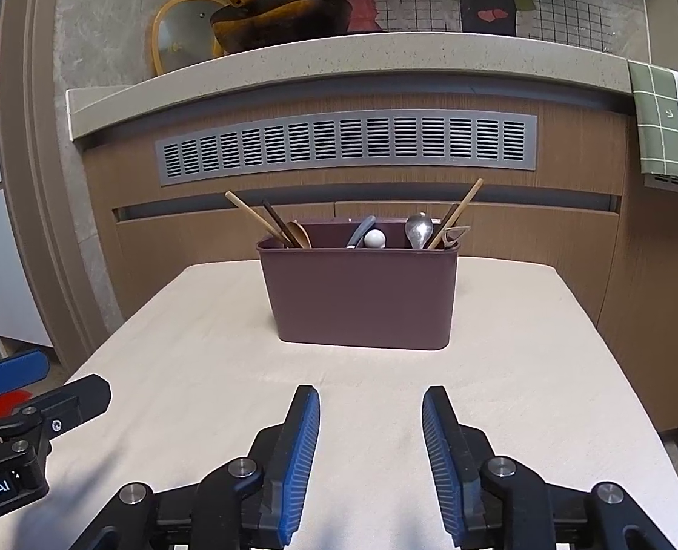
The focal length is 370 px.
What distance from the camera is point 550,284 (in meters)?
0.45

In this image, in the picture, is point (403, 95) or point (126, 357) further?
point (403, 95)

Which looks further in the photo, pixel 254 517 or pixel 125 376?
pixel 125 376

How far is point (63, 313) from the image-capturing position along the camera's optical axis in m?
0.59

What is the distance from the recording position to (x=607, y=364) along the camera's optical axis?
0.940 ft

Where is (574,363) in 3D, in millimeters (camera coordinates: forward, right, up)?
(298, 224, -82)

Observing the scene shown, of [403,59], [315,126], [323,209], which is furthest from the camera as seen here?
[323,209]

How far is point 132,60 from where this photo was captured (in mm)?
673

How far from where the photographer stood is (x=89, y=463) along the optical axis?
0.23 meters

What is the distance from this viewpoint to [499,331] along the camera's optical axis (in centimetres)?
36.1

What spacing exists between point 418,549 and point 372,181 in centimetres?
45.5

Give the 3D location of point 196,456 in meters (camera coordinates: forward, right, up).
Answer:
(0.247, -0.113, -0.137)

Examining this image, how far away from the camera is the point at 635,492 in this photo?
0.528 ft

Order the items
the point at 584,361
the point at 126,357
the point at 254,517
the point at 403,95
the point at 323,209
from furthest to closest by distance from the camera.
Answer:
the point at 323,209 > the point at 403,95 > the point at 126,357 > the point at 584,361 > the point at 254,517

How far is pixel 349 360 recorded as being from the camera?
0.35 metres

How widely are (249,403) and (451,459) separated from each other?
0.847 feet

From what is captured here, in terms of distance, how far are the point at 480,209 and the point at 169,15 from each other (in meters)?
0.87

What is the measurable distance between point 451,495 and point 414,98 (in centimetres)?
49.2

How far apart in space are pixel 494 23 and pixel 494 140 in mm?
670

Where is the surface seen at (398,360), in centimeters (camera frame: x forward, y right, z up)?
(33.8, 5.5, -8.0)

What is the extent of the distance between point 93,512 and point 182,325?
0.27 metres

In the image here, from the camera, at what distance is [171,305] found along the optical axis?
0.49m

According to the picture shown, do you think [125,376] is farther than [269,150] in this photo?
No
